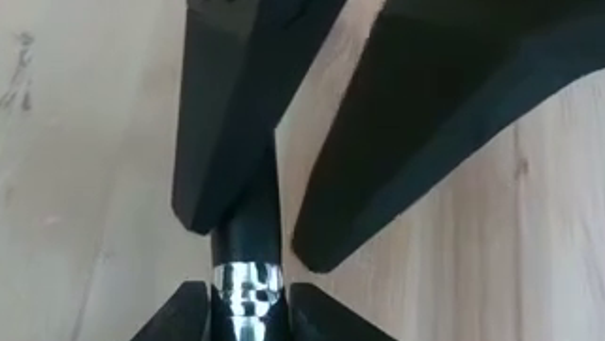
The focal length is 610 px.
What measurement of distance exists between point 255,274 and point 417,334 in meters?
0.087

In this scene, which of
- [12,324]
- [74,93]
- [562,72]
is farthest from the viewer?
[74,93]

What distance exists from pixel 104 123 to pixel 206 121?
6.7 cm

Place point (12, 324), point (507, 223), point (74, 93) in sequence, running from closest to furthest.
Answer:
point (12, 324), point (74, 93), point (507, 223)

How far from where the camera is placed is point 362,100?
0.348 ft

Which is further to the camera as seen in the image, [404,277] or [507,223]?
[507,223]

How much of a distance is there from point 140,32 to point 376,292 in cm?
9.5

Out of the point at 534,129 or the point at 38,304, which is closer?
the point at 38,304

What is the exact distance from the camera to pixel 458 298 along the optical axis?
0.176 metres

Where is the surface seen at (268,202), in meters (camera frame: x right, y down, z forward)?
(-0.006, 0.005, 0.102)

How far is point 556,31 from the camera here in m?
0.098

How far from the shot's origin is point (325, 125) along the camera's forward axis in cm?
18.0

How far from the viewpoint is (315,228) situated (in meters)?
0.107

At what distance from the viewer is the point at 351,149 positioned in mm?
106

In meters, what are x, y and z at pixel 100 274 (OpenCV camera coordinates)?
(-0.047, 0.024, 0.138)

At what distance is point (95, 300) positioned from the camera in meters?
0.135

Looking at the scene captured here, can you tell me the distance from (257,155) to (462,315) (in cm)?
10.2

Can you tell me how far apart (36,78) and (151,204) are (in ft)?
0.146

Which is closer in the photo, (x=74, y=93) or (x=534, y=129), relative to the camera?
(x=74, y=93)

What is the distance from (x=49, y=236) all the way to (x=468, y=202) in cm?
11.9

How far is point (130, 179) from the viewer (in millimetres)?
149

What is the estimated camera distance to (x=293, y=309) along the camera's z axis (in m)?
0.096

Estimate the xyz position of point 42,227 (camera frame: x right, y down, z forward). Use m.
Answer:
(-0.061, 0.013, 0.136)
